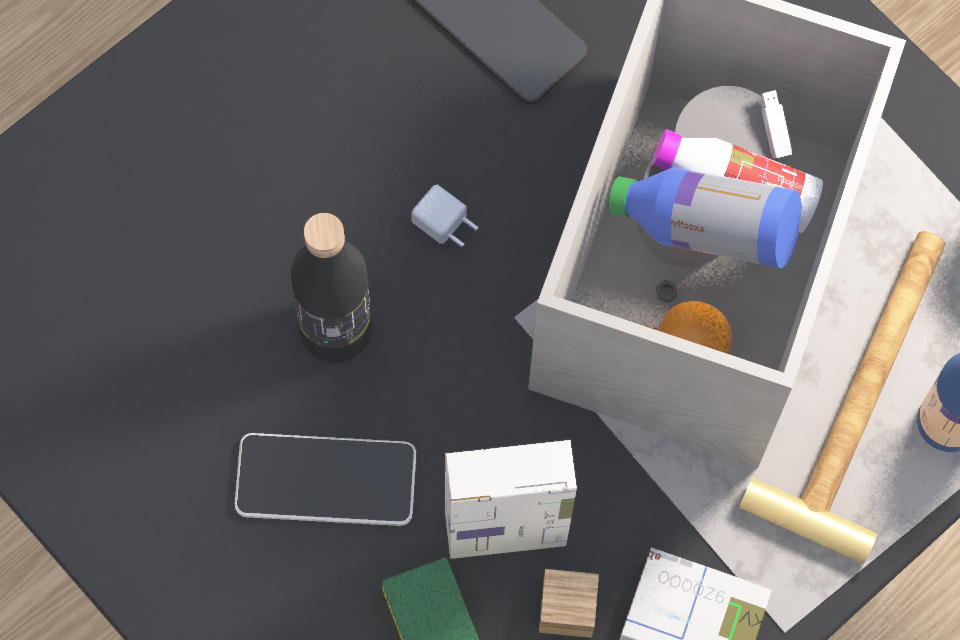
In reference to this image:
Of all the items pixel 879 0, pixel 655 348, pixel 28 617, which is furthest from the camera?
pixel 879 0

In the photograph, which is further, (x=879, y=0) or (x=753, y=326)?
(x=879, y=0)

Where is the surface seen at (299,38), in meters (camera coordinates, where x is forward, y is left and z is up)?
(2.284, 0.156, 0.244)

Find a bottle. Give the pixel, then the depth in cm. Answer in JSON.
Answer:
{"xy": [713, 214], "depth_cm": 201.6}

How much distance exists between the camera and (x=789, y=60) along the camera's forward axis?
2.128 meters

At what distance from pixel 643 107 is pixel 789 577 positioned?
42.6 cm

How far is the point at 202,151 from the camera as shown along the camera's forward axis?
2.249m

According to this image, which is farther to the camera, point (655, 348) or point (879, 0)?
point (879, 0)

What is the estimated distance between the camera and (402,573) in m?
2.107

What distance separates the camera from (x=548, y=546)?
2137 millimetres

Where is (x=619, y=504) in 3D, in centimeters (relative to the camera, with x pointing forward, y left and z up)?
(215.5, -11.4, -15.1)

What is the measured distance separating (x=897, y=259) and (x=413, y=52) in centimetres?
45.2

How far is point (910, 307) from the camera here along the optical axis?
7.171 ft

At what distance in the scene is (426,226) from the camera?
7.244 ft

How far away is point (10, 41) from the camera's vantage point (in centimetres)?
321.1

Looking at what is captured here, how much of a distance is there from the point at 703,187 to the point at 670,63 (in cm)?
21.6

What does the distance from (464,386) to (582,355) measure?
0.164 m

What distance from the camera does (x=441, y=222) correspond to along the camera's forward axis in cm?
220.4
